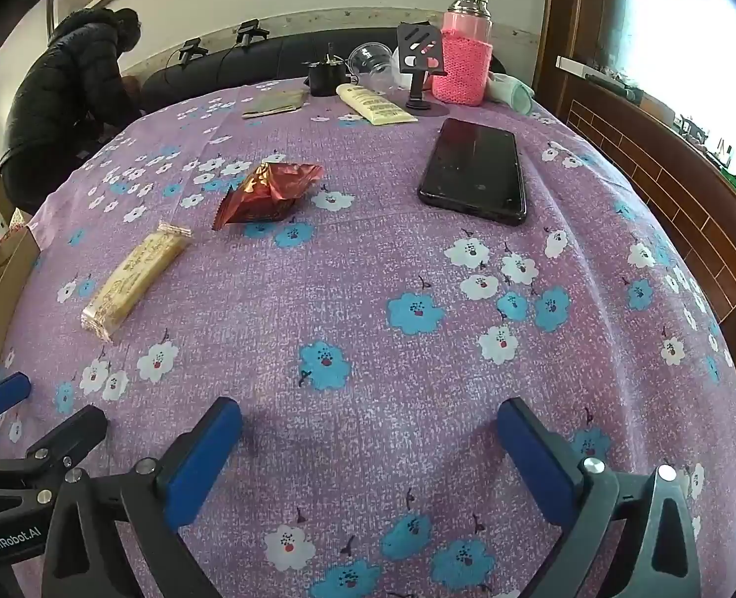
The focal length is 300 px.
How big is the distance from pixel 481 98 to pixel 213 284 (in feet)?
1.404

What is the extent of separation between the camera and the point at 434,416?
0.355ft

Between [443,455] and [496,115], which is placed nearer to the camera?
[443,455]

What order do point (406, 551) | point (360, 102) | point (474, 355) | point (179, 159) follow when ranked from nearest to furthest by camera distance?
1. point (406, 551)
2. point (474, 355)
3. point (179, 159)
4. point (360, 102)

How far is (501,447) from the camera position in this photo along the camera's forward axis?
0.317 feet

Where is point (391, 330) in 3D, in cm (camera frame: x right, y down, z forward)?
(1.1, 1.4, 13.4)

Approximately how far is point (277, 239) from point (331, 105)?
28.3 cm

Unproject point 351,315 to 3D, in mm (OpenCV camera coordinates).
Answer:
(-7, 7, 140)

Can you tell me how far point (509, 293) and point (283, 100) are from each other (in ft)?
1.358

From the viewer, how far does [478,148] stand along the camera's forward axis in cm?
23.2

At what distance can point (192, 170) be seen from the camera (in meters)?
0.243

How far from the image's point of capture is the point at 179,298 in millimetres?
148

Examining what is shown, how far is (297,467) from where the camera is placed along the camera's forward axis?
0.316 feet

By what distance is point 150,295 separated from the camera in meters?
0.150

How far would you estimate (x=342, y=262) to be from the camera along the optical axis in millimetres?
161

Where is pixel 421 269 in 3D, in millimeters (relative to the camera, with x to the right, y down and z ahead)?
(28, -16, 157)

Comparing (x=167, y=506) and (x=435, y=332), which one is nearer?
(x=167, y=506)

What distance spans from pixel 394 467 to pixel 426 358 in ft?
0.157

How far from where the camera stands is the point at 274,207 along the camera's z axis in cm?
17.8

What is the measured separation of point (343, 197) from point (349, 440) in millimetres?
156

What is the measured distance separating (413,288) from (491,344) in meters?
0.047

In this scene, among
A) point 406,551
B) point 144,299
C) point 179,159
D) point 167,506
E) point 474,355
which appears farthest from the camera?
point 179,159

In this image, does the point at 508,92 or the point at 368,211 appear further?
the point at 508,92
